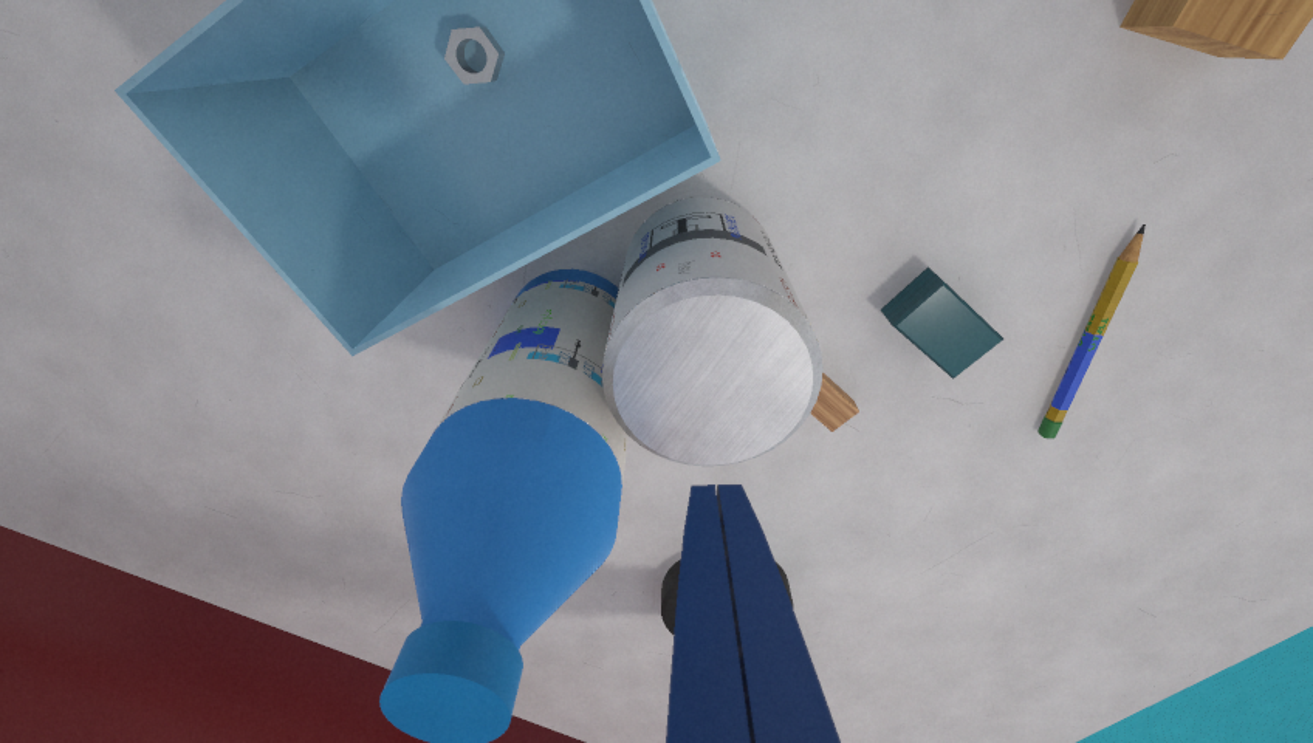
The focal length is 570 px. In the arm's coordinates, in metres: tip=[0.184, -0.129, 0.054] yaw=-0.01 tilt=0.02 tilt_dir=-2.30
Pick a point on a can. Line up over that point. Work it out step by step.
Can: pixel (708, 339)
Spot straight below the gripper: (702, 362)
Offset right in the picture ≈ 0.001 m
Offset up in the picture ≈ 0.008 m
Picture right, in the arm's axes = (cos(yaw), sin(yaw)) = (cos(-0.01), sin(-0.01)) = (1.000, -0.010)
Picture up, in the arm's axes = (-sin(yaw), cos(yaw)) = (0.010, 1.000)
Move = offset right × picture right + offset up × picture up = 0.001 × (1.000, -0.010) + 0.008 × (0.010, 1.000) = (0.001, 0.008) m
New position = tip + move = (0.184, -0.129) + (0.001, 0.008) = (0.185, -0.121) m
Distance to move = √(0.001² + 0.008²) = 0.008 m
Lined up before the move (within 0.02 m)? 0.008 < 0.02, so yes
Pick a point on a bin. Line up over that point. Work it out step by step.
Bin: pixel (415, 144)
Spot straight below the gripper: (702, 362)
Offset right in the picture ≈ -0.125 m
Offset up in the picture ≈ 0.052 m
Picture right, in the arm's axes = (cos(yaw), sin(yaw)) = (cos(-0.01), sin(-0.01)) = (1.000, -0.010)
Picture up, in the arm's axes = (-sin(yaw), cos(yaw)) = (0.010, 1.000)
Move = offset right × picture right + offset up × picture up = -0.125 × (1.000, -0.010) + 0.052 × (0.010, 1.000) = (-0.124, 0.053) m
New position = tip + move = (0.184, -0.129) + (-0.124, 0.053) = (0.060, -0.076) m
Distance to move = √((-0.124)² + 0.053²) = 0.135 m
Lined up before the move (within 0.02 m)? 0.135 ≥ 0.02, so no
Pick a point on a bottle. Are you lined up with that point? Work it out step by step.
Bottle: pixel (508, 508)
Spot straight below the gripper: (702, 362)
Offset right in the picture ≈ -0.055 m
Offset up in the picture ≈ -0.020 m
Picture right, in the arm's axes = (cos(yaw), sin(yaw)) = (cos(-0.01), sin(-0.01)) = (1.000, -0.010)
Picture up, in the arm's axes = (-sin(yaw), cos(yaw)) = (0.010, 1.000)
Move = offset right × picture right + offset up × picture up = -0.055 × (1.000, -0.010) + (-0.020) × (0.010, 1.000) = (-0.055, -0.019) m
New position = tip + move = (0.184, -0.129) + (-0.055, -0.019) = (0.129, -0.148) m
Distance to move = √((-0.055)² + (-0.019)²) = 0.058 m
Lined up (within 0.02 m)? 0.058 ≥ 0.02, so no
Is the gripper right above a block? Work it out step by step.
Block: pixel (833, 406)
Spot straight below the gripper: (702, 362)
Offset right in the picture ≈ 0.076 m
Offset up in the picture ≈ -0.082 m
Picture right, in the arm's axes = (cos(yaw), sin(yaw)) = (cos(-0.01), sin(-0.01)) = (1.000, -0.010)
Picture up, in the arm's axes = (-sin(yaw), cos(yaw)) = (0.010, 1.000)
Move = offset right × picture right + offset up × picture up = 0.076 × (1.000, -0.010) + (-0.082) × (0.010, 1.000) = (0.075, -0.083) m
New position = tip + move = (0.184, -0.129) + (0.075, -0.083) = (0.259, -0.212) m
Distance to move = √(0.075² + (-0.083)²) = 0.112 m
Lined up (within 0.02 m)? 0.112 ≥ 0.02, so no
